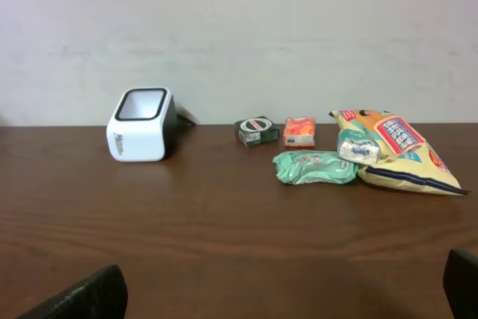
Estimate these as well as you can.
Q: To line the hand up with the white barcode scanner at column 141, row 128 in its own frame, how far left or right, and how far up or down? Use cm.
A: 20.5 centimetres left, 6.3 centimetres down.
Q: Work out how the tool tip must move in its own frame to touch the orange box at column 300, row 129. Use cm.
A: 3.5 centimetres right, 7.6 centimetres down, 41.5 centimetres forward.
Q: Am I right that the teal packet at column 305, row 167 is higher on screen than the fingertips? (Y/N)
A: Y.
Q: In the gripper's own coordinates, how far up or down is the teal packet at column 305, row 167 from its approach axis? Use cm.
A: 9.5 centimetres down.
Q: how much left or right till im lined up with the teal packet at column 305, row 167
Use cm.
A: 3.7 centimetres right.
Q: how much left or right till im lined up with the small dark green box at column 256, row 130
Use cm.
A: 3.6 centimetres left.
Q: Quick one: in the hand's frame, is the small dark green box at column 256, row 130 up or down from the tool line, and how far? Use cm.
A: 8.2 centimetres down.
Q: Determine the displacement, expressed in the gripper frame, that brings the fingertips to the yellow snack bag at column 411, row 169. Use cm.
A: 16.1 centimetres right, 8.3 centimetres down, 27.5 centimetres forward.
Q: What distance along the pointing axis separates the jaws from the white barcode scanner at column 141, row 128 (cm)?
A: 37.7 centimetres.
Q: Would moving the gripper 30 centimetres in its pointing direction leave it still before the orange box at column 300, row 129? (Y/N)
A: Y.
